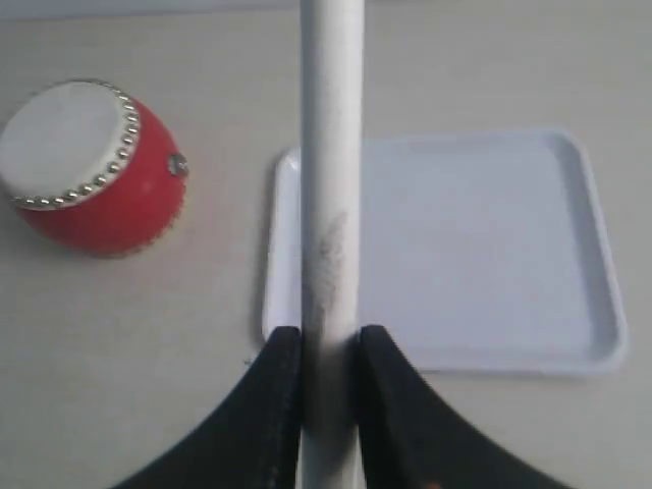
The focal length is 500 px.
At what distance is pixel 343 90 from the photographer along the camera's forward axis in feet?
0.333

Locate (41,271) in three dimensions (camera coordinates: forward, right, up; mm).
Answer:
(483, -270, -44)

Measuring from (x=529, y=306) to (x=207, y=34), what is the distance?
0.445 m

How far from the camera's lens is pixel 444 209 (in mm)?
425

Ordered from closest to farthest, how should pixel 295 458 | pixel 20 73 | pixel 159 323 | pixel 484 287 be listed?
pixel 295 458 < pixel 484 287 < pixel 159 323 < pixel 20 73

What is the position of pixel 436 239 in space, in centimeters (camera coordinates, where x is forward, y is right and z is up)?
(41.5, 9.2, -1.2)

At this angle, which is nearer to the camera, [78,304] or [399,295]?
[399,295]

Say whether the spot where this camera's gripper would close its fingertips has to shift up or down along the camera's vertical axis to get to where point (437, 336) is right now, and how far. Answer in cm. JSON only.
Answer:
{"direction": "down", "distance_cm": 5.1}

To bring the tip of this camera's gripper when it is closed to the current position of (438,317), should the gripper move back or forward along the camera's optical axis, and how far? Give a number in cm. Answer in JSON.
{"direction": "forward", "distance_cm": 26.9}

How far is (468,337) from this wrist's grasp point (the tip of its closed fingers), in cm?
28.4

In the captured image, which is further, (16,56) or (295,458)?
(16,56)

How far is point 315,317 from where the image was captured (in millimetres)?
107

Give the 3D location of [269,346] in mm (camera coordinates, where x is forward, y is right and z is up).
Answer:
(104, -11, -25)

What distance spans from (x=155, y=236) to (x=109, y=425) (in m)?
0.160

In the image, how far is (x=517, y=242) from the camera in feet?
1.316

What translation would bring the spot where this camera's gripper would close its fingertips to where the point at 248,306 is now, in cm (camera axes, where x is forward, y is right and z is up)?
(30.4, -6.6, -3.4)

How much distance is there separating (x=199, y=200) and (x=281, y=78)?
155 millimetres

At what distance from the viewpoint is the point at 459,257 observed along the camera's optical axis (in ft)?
1.330

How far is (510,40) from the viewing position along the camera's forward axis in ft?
1.583

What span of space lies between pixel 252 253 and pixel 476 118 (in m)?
0.235

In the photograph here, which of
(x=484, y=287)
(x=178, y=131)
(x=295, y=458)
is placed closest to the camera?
(x=295, y=458)

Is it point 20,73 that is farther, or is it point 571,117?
point 20,73

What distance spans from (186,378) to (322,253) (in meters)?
0.343

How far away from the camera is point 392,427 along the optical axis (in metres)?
0.076

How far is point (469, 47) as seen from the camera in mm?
489

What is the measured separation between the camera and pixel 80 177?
38.1 cm

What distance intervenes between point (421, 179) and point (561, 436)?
0.220 metres
